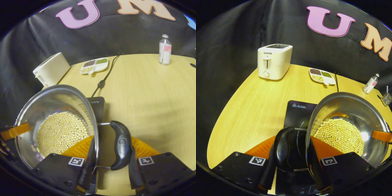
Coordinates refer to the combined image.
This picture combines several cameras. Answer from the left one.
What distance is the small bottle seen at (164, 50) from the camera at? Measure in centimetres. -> 24.2 cm.
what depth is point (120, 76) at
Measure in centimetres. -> 34.6 cm.
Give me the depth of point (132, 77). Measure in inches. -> 12.7 in.
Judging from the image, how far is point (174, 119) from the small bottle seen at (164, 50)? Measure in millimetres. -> 337 mm.
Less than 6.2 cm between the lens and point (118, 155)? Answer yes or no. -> No.
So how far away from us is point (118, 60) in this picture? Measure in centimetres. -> 44.5 cm.
